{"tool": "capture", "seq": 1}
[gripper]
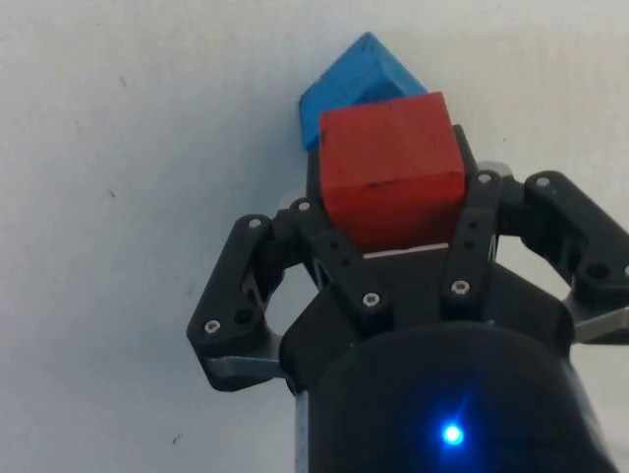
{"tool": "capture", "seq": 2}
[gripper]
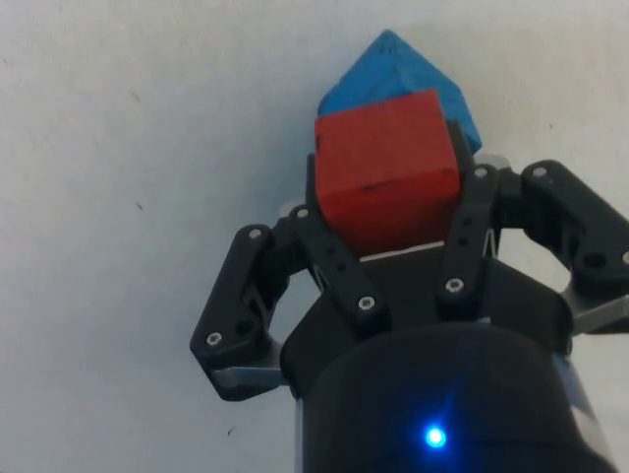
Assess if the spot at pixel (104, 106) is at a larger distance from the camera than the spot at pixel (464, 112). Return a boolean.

True

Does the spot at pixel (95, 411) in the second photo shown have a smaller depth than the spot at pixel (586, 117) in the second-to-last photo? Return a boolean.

False

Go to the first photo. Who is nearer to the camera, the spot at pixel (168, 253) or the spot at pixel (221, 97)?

The spot at pixel (221, 97).

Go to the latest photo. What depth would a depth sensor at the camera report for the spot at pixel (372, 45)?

Roughly 266 millimeters.

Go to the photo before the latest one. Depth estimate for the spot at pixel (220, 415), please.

Roughly 483 millimeters.

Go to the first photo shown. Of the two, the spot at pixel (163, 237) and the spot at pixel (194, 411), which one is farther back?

The spot at pixel (194, 411).

